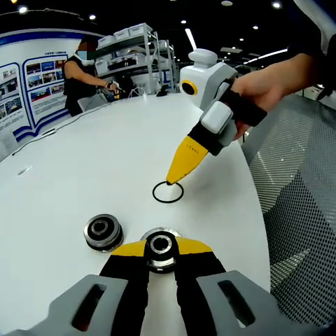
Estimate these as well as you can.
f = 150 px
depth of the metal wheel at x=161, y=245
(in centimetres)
Approx. 12.3 centimetres
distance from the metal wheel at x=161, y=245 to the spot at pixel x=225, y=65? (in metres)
Approx. 0.231 metres
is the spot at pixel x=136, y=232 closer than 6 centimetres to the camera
No
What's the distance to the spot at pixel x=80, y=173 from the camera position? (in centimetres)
Approx. 26.3 centimetres
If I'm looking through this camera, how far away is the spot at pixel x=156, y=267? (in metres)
Approx. 0.103 metres
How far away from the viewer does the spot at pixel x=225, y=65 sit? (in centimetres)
Approx. 15.9 centimetres
